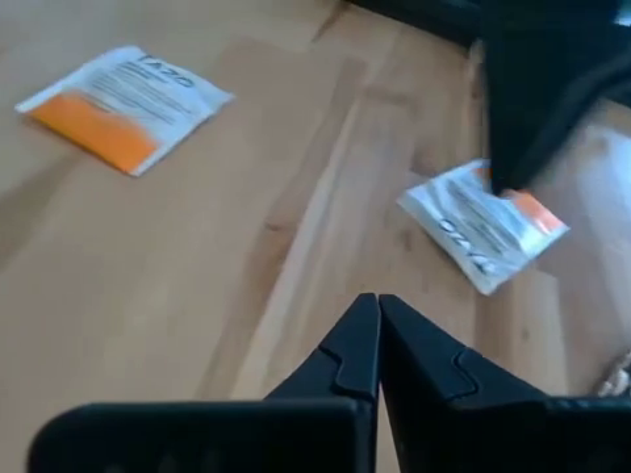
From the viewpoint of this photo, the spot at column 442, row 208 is 22 centimeters away.
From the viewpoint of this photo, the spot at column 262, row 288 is 18 centimeters away.
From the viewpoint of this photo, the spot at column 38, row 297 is 16 centimeters away.
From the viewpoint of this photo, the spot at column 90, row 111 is 21 centimeters away.
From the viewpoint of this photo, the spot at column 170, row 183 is 20 centimeters away.
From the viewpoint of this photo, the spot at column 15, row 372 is 14 centimeters away.
